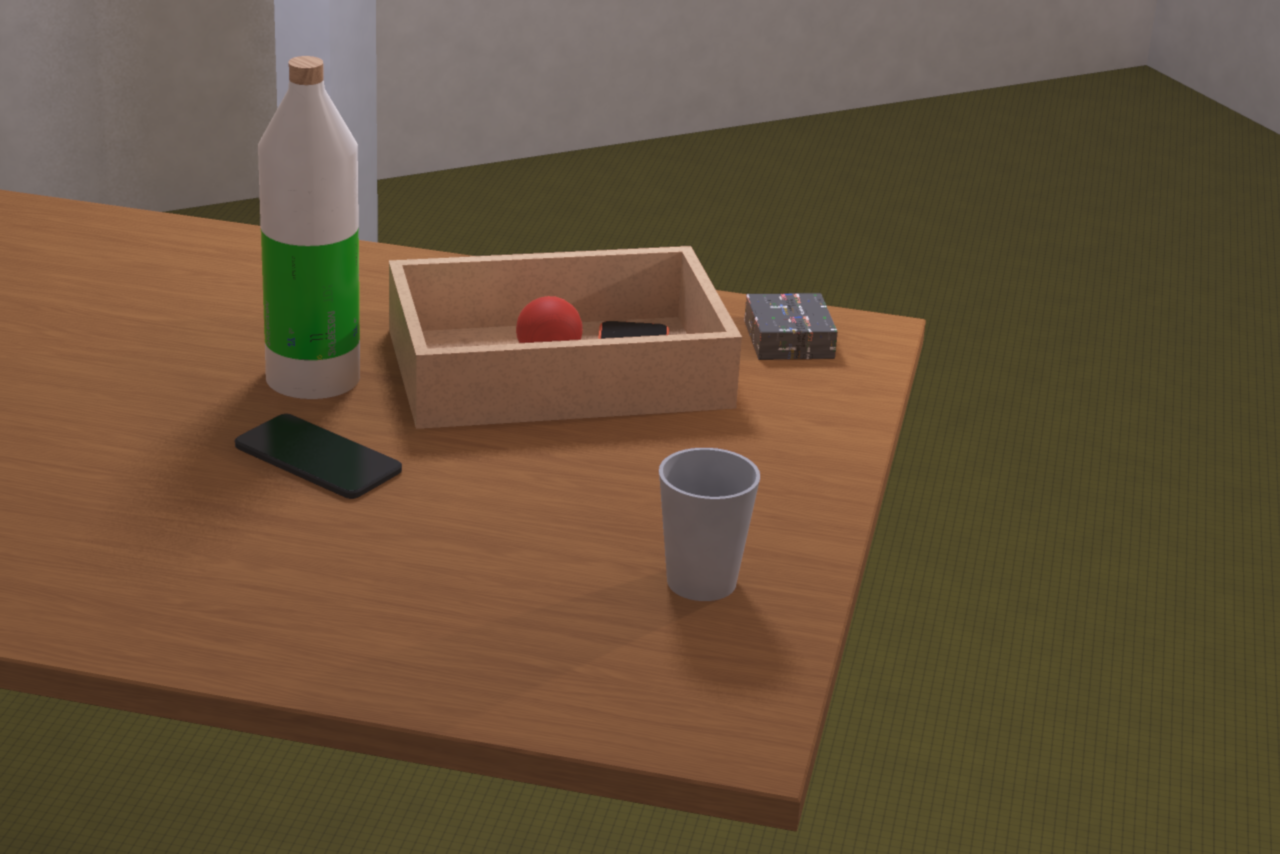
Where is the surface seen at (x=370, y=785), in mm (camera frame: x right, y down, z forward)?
(-351, 467, 2973)

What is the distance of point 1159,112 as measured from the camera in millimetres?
5286

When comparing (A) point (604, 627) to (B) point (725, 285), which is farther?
(B) point (725, 285)

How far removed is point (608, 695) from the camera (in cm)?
172.3

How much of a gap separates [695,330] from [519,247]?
2.27 m

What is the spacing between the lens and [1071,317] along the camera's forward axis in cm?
430.6

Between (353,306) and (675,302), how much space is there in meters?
0.35

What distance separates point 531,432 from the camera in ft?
6.80

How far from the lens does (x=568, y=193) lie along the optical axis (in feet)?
15.43

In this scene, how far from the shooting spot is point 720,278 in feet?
14.37

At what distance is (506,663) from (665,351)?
0.43m

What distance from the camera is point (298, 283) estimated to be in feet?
6.72

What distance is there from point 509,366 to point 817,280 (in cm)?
239.2

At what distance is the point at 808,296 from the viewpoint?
2.28m

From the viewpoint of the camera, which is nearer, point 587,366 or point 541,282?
point 587,366

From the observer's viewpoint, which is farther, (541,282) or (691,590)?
(541,282)

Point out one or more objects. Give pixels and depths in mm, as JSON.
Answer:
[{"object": "bottle", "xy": [309, 241], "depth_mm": 2030}, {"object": "phone", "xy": [318, 455], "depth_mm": 2000}]

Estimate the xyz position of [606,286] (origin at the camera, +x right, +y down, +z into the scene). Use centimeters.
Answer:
(-3.3, -13.9, 225.3)
